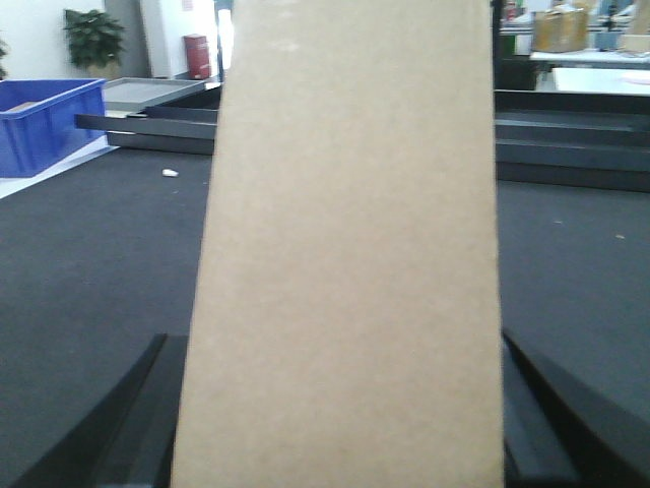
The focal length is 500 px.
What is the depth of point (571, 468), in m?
0.077
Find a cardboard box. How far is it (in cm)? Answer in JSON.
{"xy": [346, 255], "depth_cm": 8.3}
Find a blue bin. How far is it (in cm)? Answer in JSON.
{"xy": [46, 122], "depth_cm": 122.3}
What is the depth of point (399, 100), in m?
0.087
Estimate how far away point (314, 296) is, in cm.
8.2
